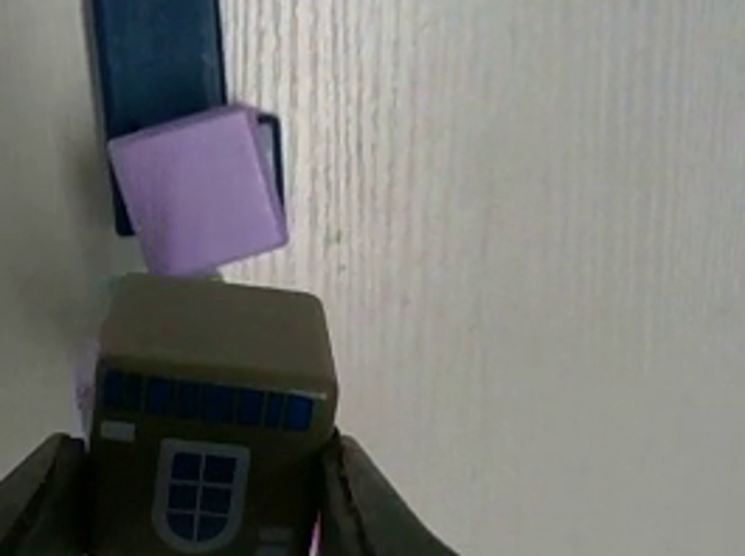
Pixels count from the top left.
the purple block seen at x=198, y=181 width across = 2.9 centimetres
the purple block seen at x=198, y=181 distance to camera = 22.2 centimetres
